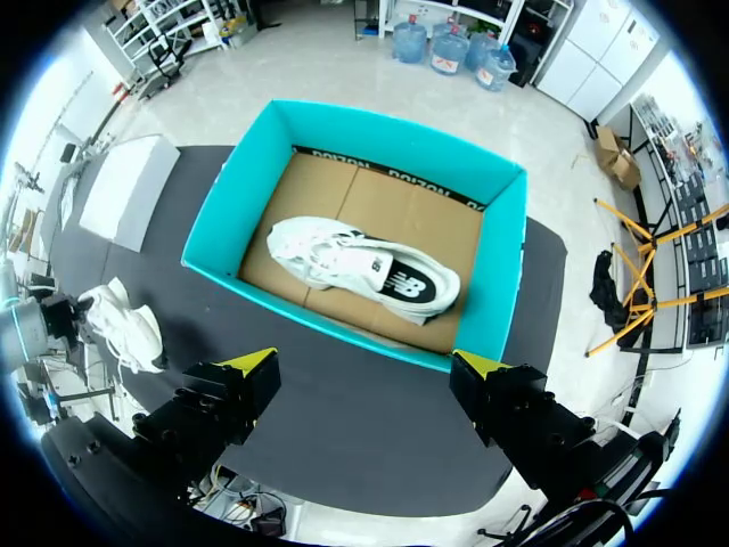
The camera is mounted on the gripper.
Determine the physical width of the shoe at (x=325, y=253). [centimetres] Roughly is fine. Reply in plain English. Edge to edge, the shoe at (x=325, y=253) spans 7 cm.
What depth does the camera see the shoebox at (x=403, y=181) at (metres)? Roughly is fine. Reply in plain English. The depth of the shoebox at (x=403, y=181) is 0.42 m.
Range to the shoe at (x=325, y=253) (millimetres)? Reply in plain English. In this image, the depth of the shoe at (x=325, y=253) is roughly 304 mm.
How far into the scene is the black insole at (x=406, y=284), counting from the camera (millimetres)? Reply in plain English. The black insole at (x=406, y=284) is at a depth of 341 mm.
